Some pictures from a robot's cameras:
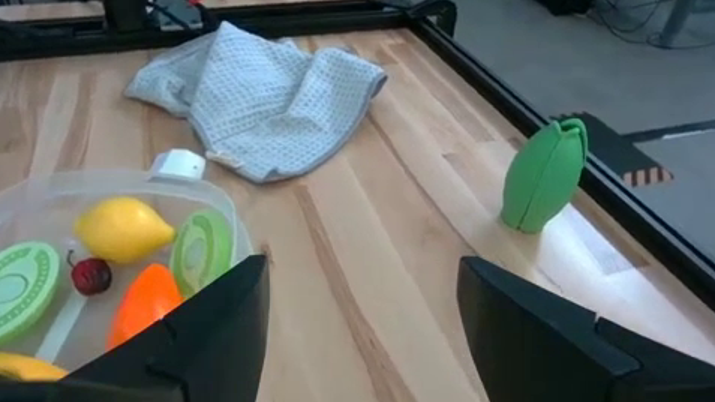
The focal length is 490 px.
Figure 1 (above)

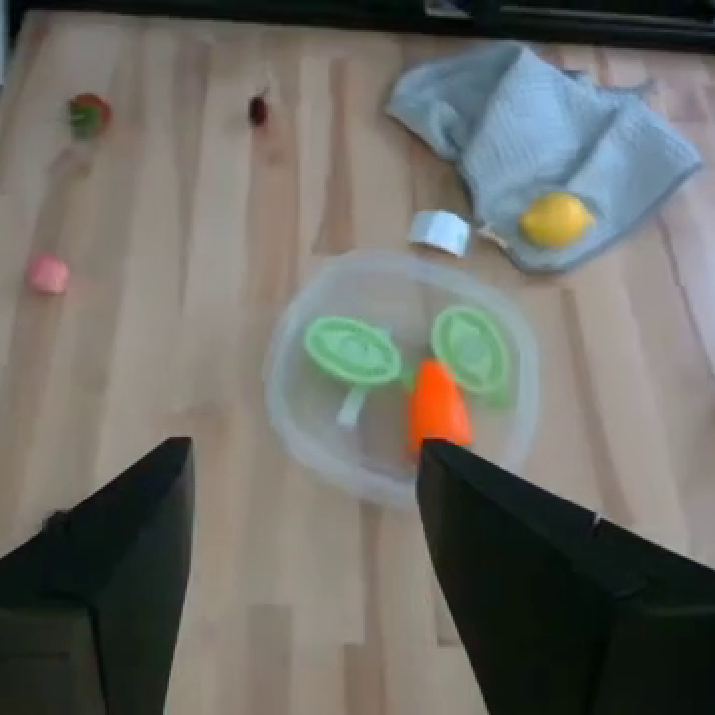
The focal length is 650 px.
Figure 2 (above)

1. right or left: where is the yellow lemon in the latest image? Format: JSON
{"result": "right"}
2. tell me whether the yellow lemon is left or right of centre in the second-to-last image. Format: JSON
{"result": "left"}
